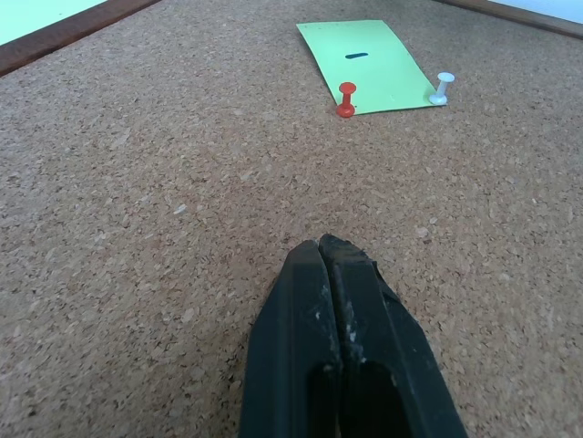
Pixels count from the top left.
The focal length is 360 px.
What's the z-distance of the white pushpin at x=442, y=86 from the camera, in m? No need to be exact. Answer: 0.15 m
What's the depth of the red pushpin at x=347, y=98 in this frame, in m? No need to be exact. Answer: 0.14 m
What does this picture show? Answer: It shows a black gripper over a speckled brown cork surface, with a piece of green paper and two pushpins ahead of it.
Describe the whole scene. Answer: A speckled brown cork surface fills most of the view, with the closed tips of a black gripper at the bottom. Near the top lies a green piece of paper with a short dark mark on it, and a red pushpin and a white pushpin stand at its near corners. Parts of a brown edge can be seen at the upper left and upper right.
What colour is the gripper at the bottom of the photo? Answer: The gripper is black.
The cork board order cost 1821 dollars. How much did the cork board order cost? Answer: The cork board order cost 1821 dollars.
